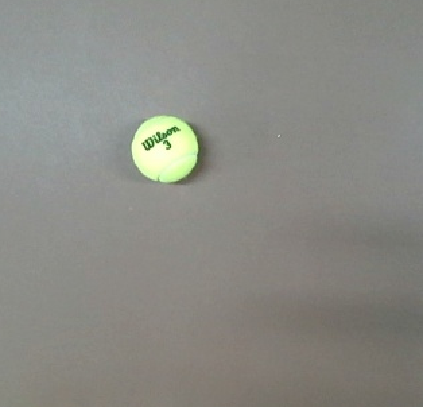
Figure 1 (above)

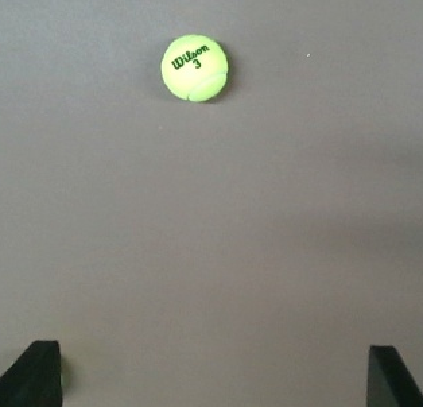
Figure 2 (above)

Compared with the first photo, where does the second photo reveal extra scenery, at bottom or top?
bottom
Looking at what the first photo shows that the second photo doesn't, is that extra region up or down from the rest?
up
